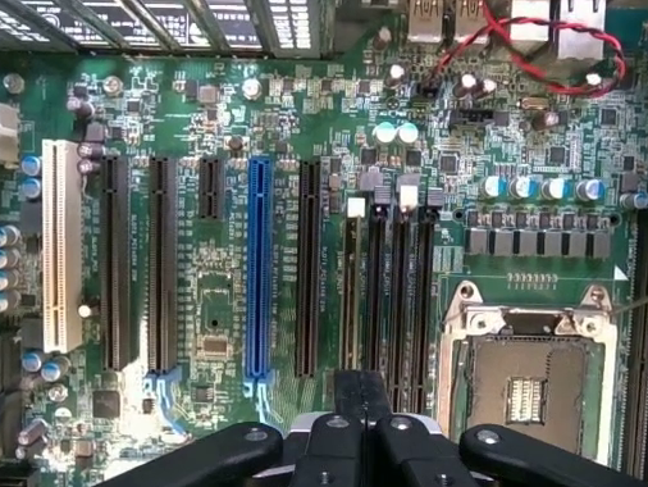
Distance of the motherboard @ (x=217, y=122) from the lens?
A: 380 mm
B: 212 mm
B
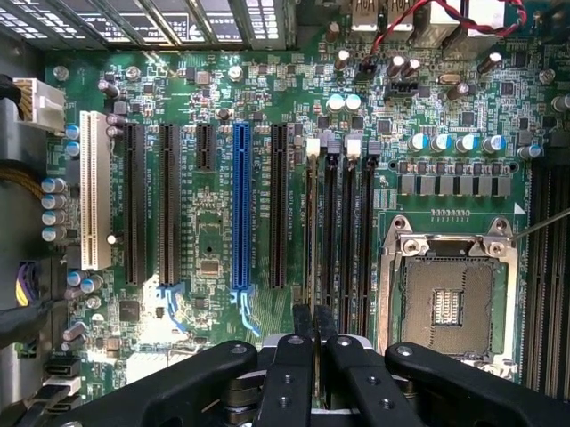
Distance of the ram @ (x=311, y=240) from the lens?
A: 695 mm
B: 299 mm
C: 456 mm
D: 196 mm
D
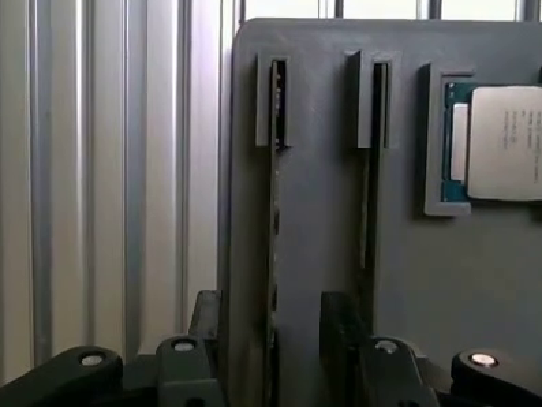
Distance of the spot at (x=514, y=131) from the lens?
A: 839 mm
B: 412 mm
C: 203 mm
C
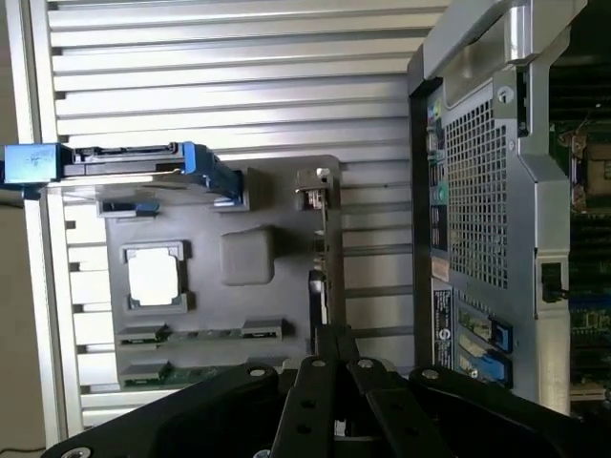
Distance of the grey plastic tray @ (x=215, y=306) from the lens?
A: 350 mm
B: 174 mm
A
